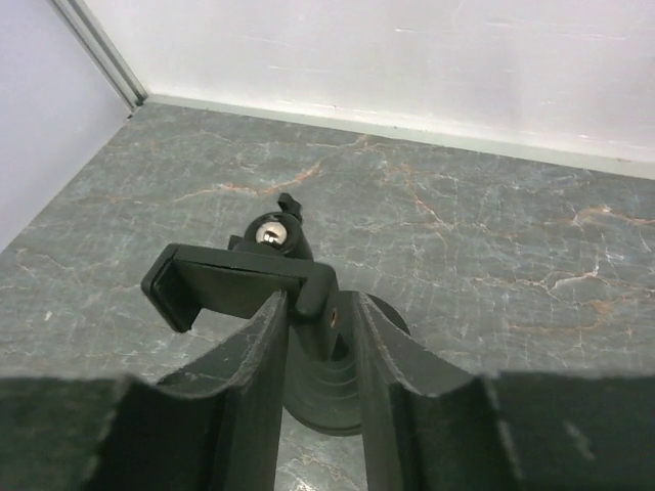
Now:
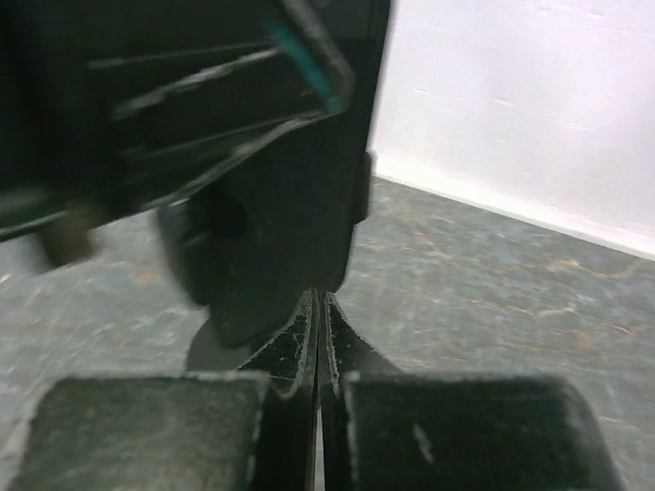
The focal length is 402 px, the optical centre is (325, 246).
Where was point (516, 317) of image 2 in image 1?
[526, 293]
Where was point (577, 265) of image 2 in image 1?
[609, 212]
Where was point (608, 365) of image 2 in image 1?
[633, 341]
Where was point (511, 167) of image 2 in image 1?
[524, 98]
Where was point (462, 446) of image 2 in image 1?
on the gripper
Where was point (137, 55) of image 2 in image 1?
moved
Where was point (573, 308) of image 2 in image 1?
[597, 272]
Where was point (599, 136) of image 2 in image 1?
[631, 44]
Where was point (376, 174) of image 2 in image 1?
[374, 132]
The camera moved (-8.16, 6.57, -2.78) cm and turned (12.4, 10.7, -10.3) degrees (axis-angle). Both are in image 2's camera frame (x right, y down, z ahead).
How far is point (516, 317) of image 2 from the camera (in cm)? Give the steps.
In image 1: (526, 293)
Lens distortion: small
With the camera's turn undone = (526, 293) rotated by (-12.4, -10.7, 10.3) degrees = (429, 407)
Shift in y = 407 - 317 = 90 px
Pixels from centre = 407 - 246 = 161 px
Depth = (focal length * move down - pixels from centre * move ahead) / shift = (402 * 6.57 - 161 * (-2.78)) / 90 = (2641.14 - (-447.58)) / 90 = 3088.72 / 90 = 34.3 cm
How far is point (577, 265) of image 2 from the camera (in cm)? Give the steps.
In image 1: (609, 212)
Lens distortion: small
With the camera's turn undone = (609, 212) rotated by (-12.4, -10.7, 10.3) degrees = (506, 339)
Shift in y = 339 - 265 = 74 px
Pixels from centre = 339 - 246 = 93 px
Depth = (focal length * move down - pixels from centre * move ahead) / shift = (402 * 6.57 - 93 * (-2.78)) / 74 = (2641.14 - (-258.54)) / 74 = 2899.68 / 74 = 39.2 cm
